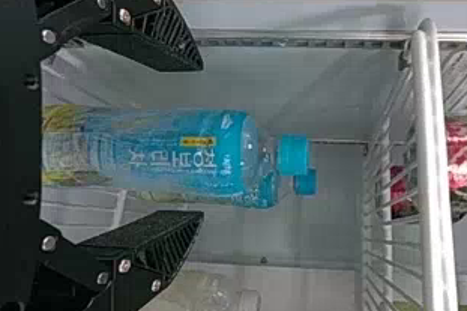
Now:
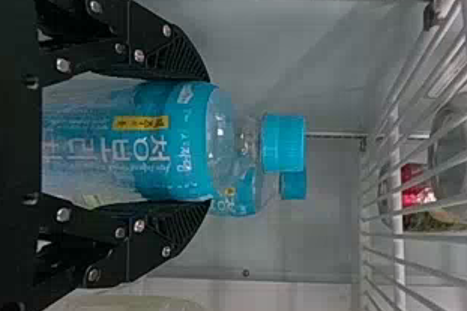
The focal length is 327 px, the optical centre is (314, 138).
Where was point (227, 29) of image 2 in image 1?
[255, 65]
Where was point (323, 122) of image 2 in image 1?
[331, 130]
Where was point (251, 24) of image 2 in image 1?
[273, 63]
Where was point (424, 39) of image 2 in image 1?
[400, 76]
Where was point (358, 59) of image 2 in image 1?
[355, 84]
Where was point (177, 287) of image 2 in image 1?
[207, 270]
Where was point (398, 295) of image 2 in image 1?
[386, 269]
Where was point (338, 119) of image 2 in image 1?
[343, 128]
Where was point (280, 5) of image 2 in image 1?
[294, 51]
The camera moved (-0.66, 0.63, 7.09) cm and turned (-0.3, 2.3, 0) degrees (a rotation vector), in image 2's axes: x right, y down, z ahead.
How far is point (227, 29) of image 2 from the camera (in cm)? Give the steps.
Same point in image 1: (255, 65)
Lens distortion: small
Without the rotation = (255, 65) rotated by (0.3, -2.3, 0) degrees = (241, 63)
Disparity in y = 63 - 29 = 34 px
Pixels from centre = 63 - 138 = -75 px
Depth = (focal length × move down - pixels from centre × move ahead) / disparity = (327 × 0.63 - (-75) × 7.09) / 34 = (206.01 - (-531.75)) / 34 = 737.76 / 34 = 21.7 cm
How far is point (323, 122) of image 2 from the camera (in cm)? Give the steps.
Same point in image 1: (331, 130)
Lens distortion: small
Without the rotation = (331, 130) rotated by (0.3, -2.3, 0) degrees = (318, 128)
Disparity in y = 128 - 122 = 6 px, too small to triangulate
Depth ≈ 40.2 cm
